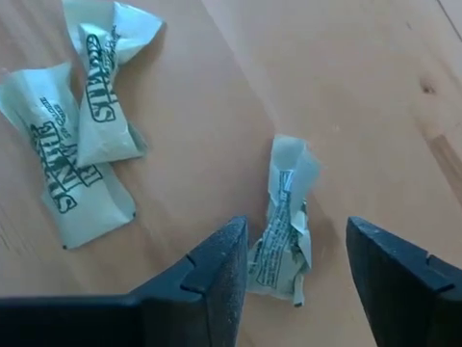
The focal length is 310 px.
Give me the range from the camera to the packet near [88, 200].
4.2 in
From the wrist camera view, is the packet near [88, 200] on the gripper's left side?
Yes
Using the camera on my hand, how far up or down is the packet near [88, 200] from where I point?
0.4 in up
